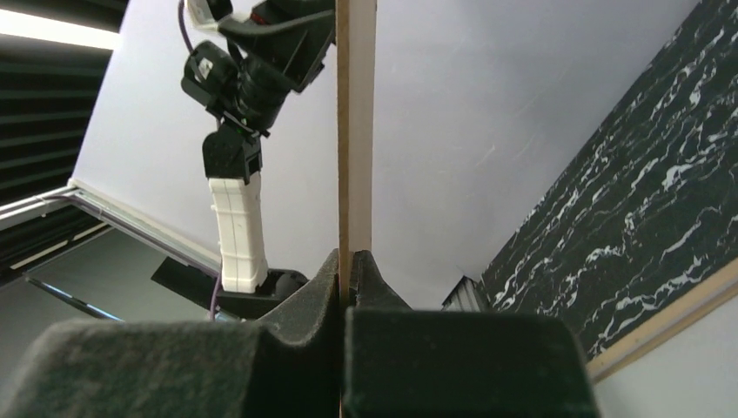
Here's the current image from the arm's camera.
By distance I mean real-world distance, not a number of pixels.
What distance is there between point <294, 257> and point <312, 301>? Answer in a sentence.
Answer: It's about 0.869 meters.
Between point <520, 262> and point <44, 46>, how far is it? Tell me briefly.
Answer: Roughly 2.616 meters in a straight line.
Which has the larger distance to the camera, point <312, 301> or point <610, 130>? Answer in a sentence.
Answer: Point <610, 130>, it's more distant.
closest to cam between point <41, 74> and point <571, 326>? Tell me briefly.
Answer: Should be point <571, 326>.
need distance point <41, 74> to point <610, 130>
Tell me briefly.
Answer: Just about 2.719 meters.
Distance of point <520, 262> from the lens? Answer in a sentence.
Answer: It's 0.743 meters away.
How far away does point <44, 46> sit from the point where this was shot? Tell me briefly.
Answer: 2.018 meters or so.
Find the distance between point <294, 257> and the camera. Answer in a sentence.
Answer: It's about 0.936 meters away.
